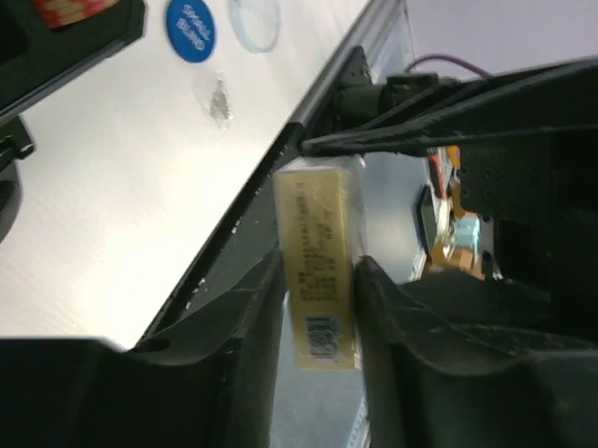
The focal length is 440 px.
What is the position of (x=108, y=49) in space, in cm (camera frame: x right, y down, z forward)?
(-9.2, -8.4, 20.9)

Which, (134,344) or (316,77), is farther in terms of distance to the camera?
(316,77)

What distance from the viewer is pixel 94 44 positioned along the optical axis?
0.202 meters

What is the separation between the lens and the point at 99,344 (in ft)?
0.116

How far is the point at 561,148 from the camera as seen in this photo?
159mm

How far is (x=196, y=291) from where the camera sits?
0.359 metres

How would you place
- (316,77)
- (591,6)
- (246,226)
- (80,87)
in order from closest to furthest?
(80,87)
(246,226)
(316,77)
(591,6)

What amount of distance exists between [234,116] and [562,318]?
0.296m

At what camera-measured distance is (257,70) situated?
0.396 metres

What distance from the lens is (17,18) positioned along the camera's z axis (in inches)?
6.82

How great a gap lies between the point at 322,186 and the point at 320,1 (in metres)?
0.425

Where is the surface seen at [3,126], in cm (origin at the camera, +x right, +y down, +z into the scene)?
(-12.0, -4.0, 17.8)

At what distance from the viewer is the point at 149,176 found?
0.306 m

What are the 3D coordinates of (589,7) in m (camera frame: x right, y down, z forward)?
(0.427, -0.319, 0.608)

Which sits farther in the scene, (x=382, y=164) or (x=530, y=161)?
(x=382, y=164)

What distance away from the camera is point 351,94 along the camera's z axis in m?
0.502

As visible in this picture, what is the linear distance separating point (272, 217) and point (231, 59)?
15.5 centimetres

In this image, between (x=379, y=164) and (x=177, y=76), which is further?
(x=379, y=164)

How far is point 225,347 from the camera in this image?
74mm

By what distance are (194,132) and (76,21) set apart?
14.9cm

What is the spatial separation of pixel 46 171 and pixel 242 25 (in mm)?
208

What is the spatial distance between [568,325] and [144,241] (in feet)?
0.853

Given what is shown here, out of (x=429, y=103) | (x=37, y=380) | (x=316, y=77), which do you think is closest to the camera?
(x=37, y=380)
